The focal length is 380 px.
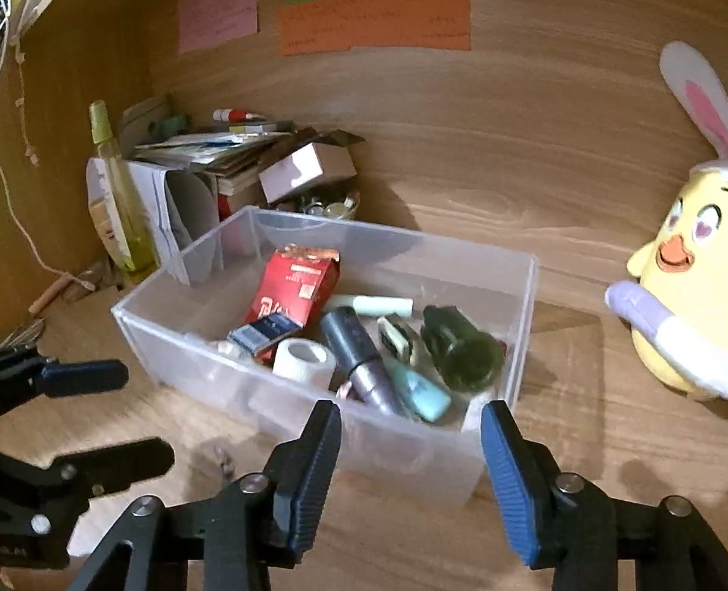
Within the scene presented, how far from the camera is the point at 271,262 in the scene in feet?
1.028

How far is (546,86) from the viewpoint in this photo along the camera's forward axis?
26.5cm

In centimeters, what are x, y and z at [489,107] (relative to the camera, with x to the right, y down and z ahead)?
(10.9, -17.3, 30.1)

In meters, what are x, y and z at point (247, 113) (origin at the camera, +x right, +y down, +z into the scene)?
(-0.145, -0.220, 0.407)

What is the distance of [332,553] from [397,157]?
13.78 inches

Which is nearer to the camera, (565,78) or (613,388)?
(613,388)

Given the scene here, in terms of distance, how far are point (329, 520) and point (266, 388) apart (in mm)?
82

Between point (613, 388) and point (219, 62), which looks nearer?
point (613, 388)

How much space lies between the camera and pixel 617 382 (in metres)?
0.236

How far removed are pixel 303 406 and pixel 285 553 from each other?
0.119 metres

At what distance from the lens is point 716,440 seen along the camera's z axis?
0.173m

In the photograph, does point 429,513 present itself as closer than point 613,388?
Yes

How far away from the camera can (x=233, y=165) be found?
0.346 metres

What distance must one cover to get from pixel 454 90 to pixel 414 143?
69mm

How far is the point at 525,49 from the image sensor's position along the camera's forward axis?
25.5 centimetres

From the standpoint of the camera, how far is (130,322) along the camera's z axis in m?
0.218

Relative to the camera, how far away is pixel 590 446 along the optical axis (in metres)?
0.198
